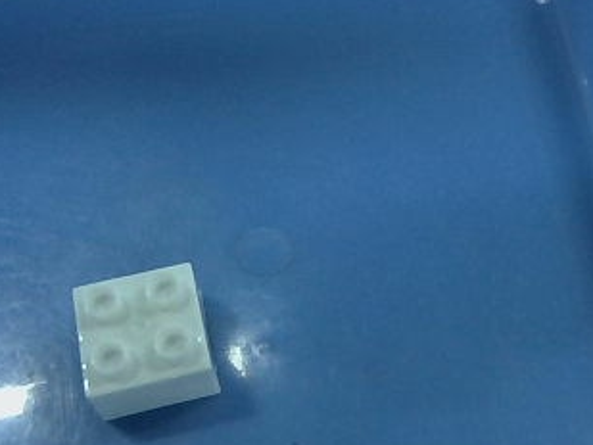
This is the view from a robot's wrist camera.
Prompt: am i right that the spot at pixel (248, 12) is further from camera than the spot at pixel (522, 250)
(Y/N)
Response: Y.

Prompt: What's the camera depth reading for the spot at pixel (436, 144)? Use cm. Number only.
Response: 28.2

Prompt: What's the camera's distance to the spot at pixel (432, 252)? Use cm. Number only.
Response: 26.3

